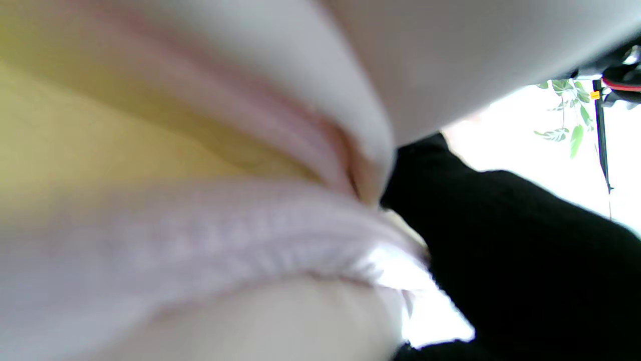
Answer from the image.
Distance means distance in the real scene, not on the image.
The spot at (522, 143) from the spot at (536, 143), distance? 2.1 in.
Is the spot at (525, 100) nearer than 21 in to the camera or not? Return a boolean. False
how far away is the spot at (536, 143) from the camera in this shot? 26.5 in.
